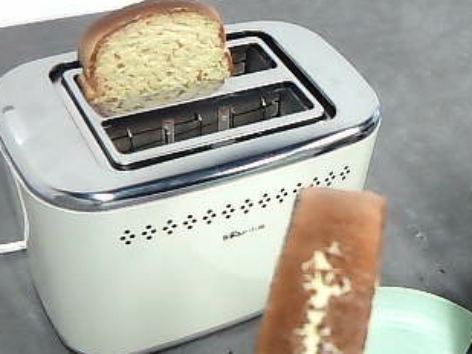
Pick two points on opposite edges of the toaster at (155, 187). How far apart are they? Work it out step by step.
Physical size ≈ 24.2 cm
Edges: (25, 226), (381, 121)
Size in the image = √((381 - 25)² + (226 - 121)²) = 371 px
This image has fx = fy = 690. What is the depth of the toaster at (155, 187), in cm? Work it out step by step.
Distance = focal length · physical size / size in the image = 690 · 24.2 / 371 = 45.0 cm
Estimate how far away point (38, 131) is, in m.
0.42
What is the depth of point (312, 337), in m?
0.10
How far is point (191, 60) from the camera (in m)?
0.47
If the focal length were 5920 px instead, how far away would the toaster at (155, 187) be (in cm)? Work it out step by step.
Distance = focal length · physical size / size in the image = 5920 · 24.2 / 371 = 386.2 cm
